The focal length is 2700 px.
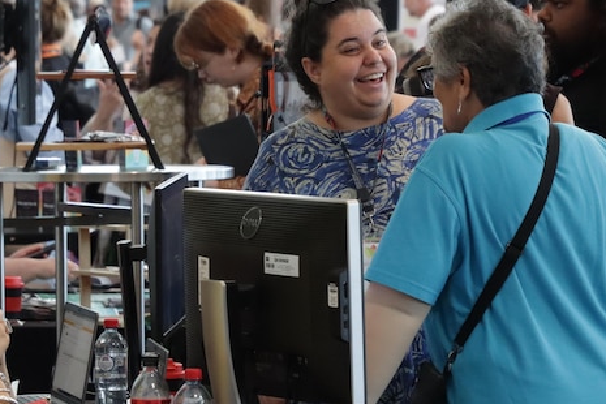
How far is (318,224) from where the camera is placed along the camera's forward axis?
4.32 m

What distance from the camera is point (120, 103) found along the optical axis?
11.5 m

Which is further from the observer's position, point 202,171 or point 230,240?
point 202,171

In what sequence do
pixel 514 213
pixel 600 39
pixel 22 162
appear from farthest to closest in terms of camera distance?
pixel 22 162, pixel 600 39, pixel 514 213

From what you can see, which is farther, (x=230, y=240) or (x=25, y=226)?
(x=25, y=226)

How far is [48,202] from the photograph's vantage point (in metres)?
11.1

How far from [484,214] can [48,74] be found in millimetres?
3639

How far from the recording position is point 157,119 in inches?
409

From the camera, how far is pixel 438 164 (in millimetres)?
4338

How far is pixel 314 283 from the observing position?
437 cm

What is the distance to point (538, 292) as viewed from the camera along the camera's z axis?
14.3 ft

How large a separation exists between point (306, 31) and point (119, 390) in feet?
2.82

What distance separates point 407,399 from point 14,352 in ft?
8.81

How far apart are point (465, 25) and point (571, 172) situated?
0.98 ft

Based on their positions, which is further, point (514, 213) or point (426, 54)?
point (426, 54)

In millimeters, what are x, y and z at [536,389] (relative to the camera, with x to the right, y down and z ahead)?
(374, 300, 4339)

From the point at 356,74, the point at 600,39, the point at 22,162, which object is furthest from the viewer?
the point at 22,162

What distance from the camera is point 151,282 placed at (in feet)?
17.2

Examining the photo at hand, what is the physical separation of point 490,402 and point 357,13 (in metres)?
1.37

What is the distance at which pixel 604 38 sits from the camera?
260 inches

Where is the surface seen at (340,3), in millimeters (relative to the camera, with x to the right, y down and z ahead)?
(77, -405, 5521)

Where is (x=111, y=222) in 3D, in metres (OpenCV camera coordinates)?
(-0.53, 0.06, 7.40)

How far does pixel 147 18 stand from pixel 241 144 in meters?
17.6
